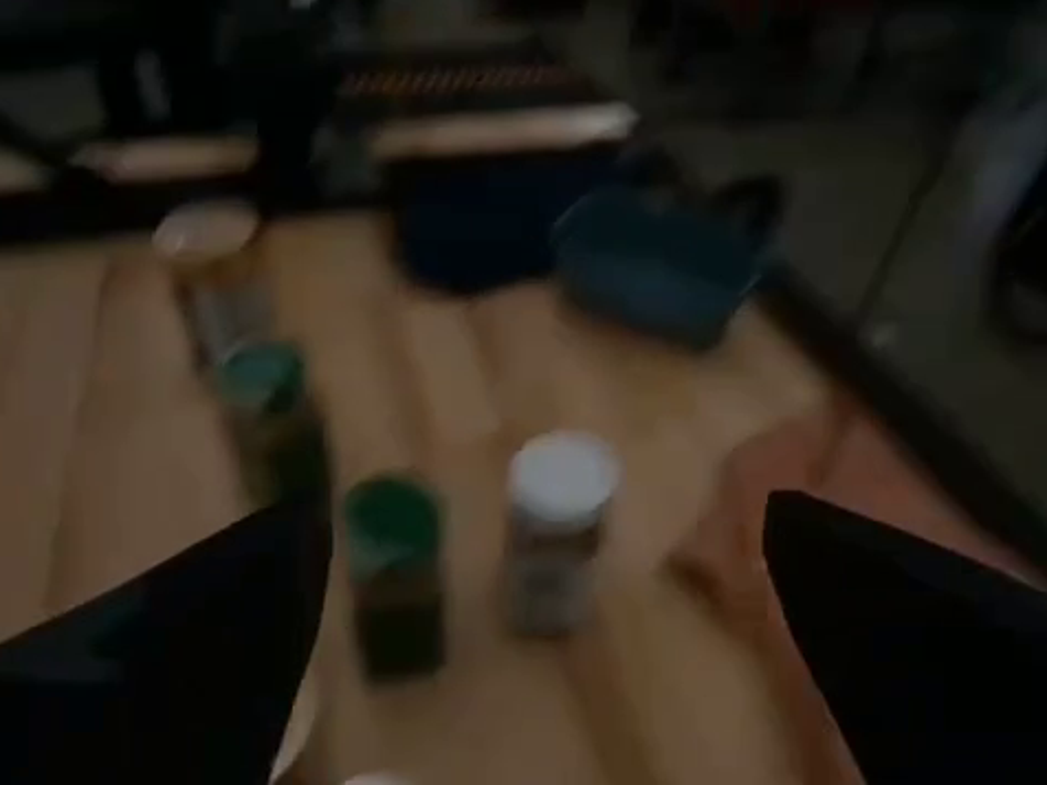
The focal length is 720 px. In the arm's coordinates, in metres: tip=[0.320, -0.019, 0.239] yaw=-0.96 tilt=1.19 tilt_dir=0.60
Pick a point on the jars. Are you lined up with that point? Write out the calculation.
Jars: at (564, 522)
Going straight down, the gripper lands: below the picture
Error right in the picture ≈ 0.022 m
Error up in the picture ≈ 0.117 m
Picture right, in the arm's axes = (cos(yaw), sin(yaw)) = (cos(-0.96), sin(-0.96)) = (0.574, -0.819)
Picture up, in the arm's axes = (-sin(yaw), cos(yaw)) = (0.819, 0.574)
Move = error right · picture right + error up · picture up = 0.022 · (0.574, -0.819) + 0.117 · (0.819, 0.574) = (0.108, 0.049) m
New position = tip + move = (0.320, -0.019) + (0.108, 0.049) = (0.428, 0.030) m
Distance to move = √(0.108² + 0.049²) = 0.119 m
Lined up (within 0.02 m)? 0.119 ≥ 0.02, so no
